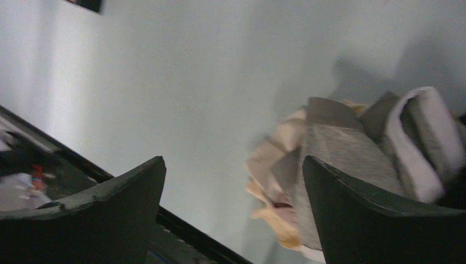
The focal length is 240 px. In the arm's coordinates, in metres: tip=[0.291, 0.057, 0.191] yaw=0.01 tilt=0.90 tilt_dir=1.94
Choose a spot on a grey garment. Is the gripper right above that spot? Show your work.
Grey garment: pixel (337, 142)
Going straight down, the gripper lands at: (287, 139)
Gap right in the image ≈ 0.059 m
Gap up in the image ≈ 0.002 m
Image right, in the arm's axes = (cos(yaw), sin(yaw)) = (cos(0.01), sin(0.01)) = (1.000, 0.010)
Image up, in the arm's axes = (-sin(yaw), cos(yaw)) = (-0.010, 1.000)
Move = gap right · image right + gap up · image up = 0.059 · (1.000, 0.010) + 0.002 · (-0.010, 1.000) = (0.059, 0.003) m
New position = tip + move = (0.291, 0.057) + (0.059, 0.003) = (0.350, 0.060) m
Distance to move = √(0.059² + 0.003²) = 0.059 m
Lined up (within 0.02 m)? 0.059 ≥ 0.02, so no
